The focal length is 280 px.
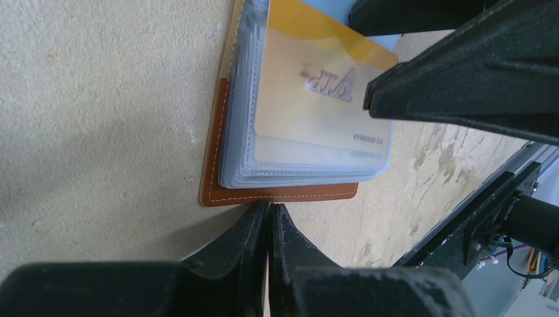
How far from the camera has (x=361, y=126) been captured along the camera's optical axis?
5.53 inches

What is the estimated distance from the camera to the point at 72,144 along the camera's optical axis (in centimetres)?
9.5

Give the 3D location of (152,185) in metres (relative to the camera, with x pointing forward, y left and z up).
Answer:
(0.115, 0.054, -0.010)

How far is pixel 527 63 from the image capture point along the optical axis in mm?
80

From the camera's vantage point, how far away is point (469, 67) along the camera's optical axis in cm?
8.2

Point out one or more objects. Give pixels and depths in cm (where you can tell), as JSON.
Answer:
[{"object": "black rail", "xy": [481, 218], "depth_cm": 35.7}, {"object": "clear sleeve", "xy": [310, 113]}]

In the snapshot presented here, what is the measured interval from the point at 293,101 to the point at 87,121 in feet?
0.244

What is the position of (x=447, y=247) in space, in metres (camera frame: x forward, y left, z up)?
(0.333, -0.195, -0.102)

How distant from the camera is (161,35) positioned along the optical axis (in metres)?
0.099

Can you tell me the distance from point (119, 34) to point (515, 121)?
133mm

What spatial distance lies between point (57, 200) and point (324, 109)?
0.107 meters

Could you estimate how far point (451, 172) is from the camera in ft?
0.923

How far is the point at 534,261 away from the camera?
14.31 inches

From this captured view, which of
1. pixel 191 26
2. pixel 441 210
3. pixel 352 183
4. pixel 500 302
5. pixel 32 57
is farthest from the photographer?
pixel 500 302

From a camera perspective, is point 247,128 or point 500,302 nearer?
point 247,128

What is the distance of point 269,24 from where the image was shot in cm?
10.3

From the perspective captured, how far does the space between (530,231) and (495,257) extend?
0.121m

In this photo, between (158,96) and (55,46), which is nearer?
(55,46)
